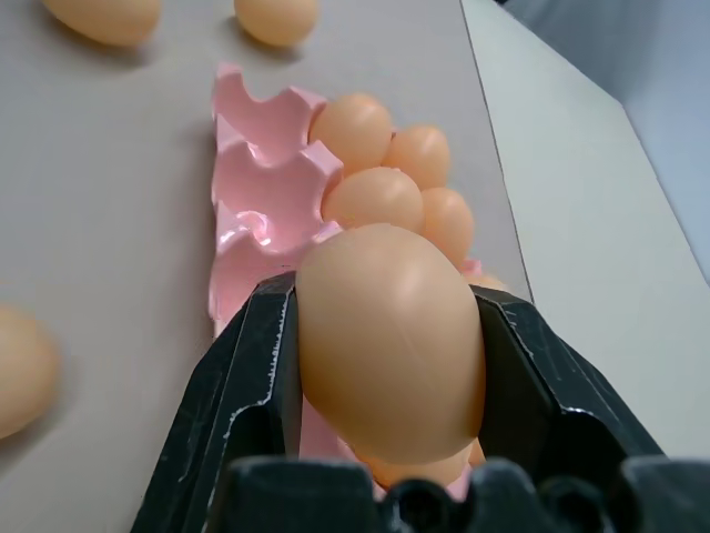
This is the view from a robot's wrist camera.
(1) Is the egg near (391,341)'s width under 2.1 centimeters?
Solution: No
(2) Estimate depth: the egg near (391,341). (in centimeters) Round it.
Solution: Roughly 8 centimeters.
